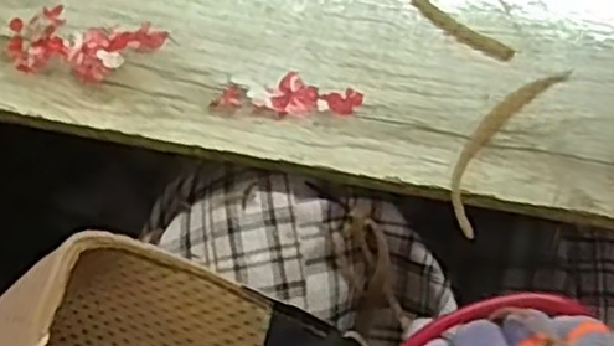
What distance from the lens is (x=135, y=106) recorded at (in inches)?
15.02

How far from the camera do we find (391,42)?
392mm

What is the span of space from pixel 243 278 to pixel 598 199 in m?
0.161

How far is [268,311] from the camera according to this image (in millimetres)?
347

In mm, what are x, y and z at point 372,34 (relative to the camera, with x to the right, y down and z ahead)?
(31, -66, 394)

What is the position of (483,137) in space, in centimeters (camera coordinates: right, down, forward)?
(8.0, -1.6, 37.4)

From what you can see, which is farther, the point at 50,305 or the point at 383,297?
the point at 383,297

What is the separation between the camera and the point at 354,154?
0.371 m

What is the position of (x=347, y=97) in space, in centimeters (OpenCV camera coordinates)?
(1.9, -3.5, 38.2)

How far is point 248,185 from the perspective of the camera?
0.383 meters

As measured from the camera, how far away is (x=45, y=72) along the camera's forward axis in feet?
1.271

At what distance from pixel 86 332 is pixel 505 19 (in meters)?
0.235

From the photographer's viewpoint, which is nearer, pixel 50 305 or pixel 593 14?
pixel 50 305

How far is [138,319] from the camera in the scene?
33.5cm

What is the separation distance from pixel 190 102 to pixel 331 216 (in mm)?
83

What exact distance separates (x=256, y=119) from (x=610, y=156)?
6.35 inches

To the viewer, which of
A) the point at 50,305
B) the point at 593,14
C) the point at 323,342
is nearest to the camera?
the point at 50,305

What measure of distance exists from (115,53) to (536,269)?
0.767ft

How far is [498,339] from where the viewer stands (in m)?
0.316

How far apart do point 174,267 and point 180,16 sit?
0.126 m

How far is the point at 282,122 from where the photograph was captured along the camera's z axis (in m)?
0.379

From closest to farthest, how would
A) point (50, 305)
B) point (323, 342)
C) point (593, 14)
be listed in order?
point (50, 305), point (323, 342), point (593, 14)

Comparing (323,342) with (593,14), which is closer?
(323,342)
